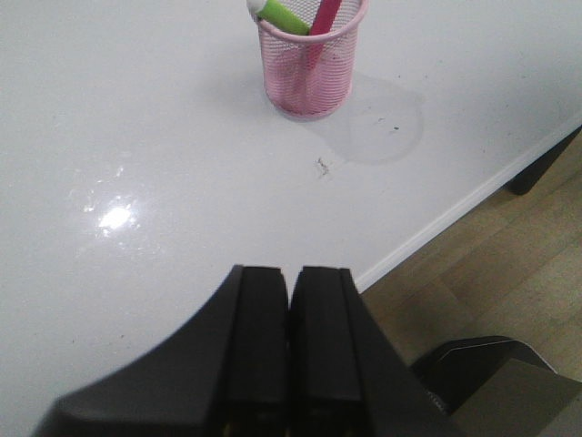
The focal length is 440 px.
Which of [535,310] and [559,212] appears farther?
[559,212]

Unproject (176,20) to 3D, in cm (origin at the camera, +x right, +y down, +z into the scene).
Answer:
(-11.6, -17.9, 45.4)

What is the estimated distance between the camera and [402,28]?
0.437 m

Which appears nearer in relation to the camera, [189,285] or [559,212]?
[189,285]

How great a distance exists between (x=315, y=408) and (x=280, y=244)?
0.917 ft

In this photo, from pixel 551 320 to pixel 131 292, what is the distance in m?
1.004

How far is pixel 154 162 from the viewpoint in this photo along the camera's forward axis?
386mm

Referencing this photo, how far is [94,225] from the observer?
0.363 m

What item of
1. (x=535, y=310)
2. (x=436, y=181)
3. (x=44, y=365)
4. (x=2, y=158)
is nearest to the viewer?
(x=44, y=365)

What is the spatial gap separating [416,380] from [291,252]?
0.890ft

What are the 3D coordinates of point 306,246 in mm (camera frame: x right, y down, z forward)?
(11, 38, 348)

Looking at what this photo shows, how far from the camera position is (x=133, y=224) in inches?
14.25

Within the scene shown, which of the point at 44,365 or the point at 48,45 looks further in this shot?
the point at 48,45

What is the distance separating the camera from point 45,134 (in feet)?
1.320

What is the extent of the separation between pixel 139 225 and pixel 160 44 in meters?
0.191

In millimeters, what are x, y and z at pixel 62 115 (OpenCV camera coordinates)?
(-209, -76, 410)

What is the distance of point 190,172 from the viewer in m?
0.380

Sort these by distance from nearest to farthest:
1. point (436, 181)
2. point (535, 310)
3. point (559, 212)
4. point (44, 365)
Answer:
1. point (44, 365)
2. point (436, 181)
3. point (535, 310)
4. point (559, 212)

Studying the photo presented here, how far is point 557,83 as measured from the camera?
40.3cm

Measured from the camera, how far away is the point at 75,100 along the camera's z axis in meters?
0.417

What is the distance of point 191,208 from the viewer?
0.366m

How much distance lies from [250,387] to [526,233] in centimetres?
119.0

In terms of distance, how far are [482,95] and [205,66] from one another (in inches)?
10.07
